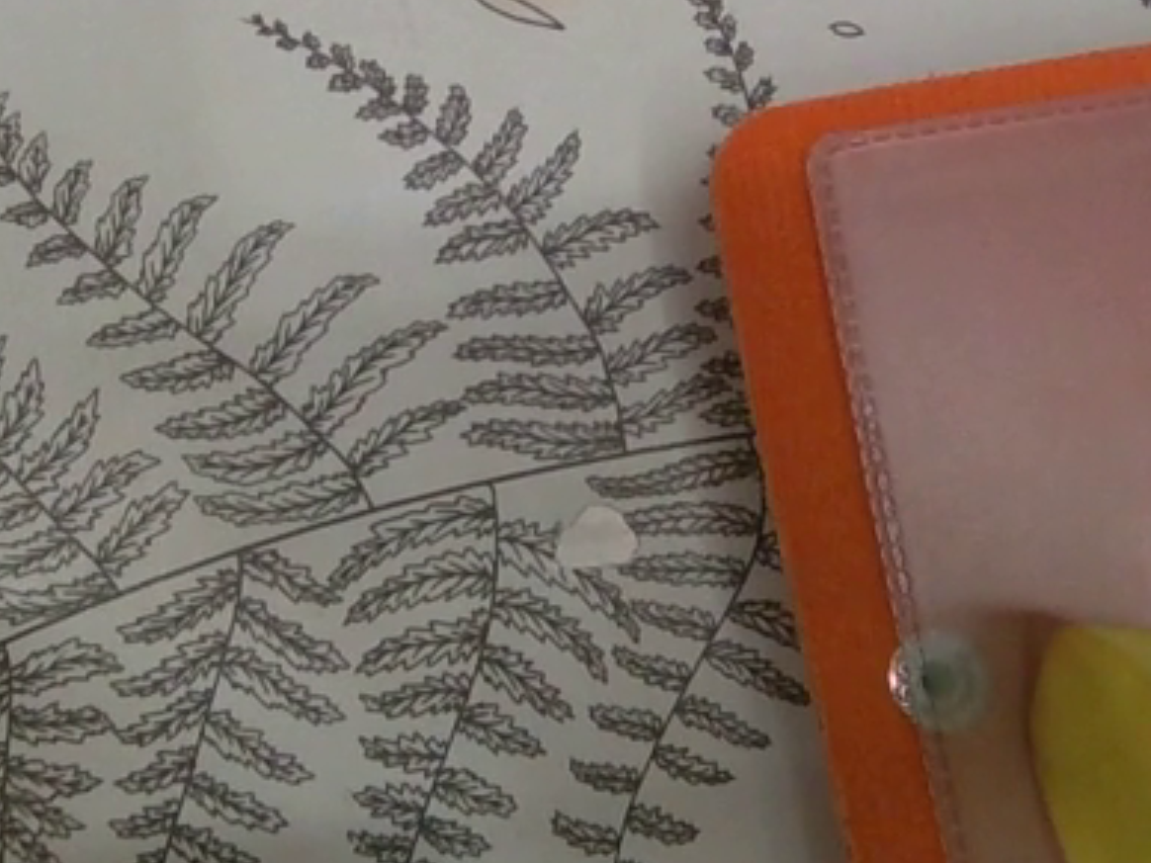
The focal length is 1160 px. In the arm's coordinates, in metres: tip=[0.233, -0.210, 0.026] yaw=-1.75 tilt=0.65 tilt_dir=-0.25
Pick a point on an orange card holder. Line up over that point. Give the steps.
Orange card holder: pixel (1054, 303)
Where the gripper would land: (449, 675)
Error right in the picture ≈ 0.056 m
Error up in the picture ≈ 0.032 m
Picture right, in the arm's axes = (cos(yaw), sin(yaw)) = (cos(-1.75), sin(-1.75)) = (-0.178, -0.984)
Picture up, in the arm's axes = (-sin(yaw), cos(yaw)) = (0.984, -0.178)
Move = error right × picture right + error up × picture up = 0.056 × (-0.178, -0.984) + 0.032 × (0.984, -0.178) = (0.022, -0.061) m
Target = tip + move = (0.233, -0.210) + (0.022, -0.061) = (0.255, -0.271) m
Distance to move = √(0.022² + (-0.061)²) = 0.065 m
Lined up before the move (within 0.02 m)? 0.065 ≥ 0.02, so no
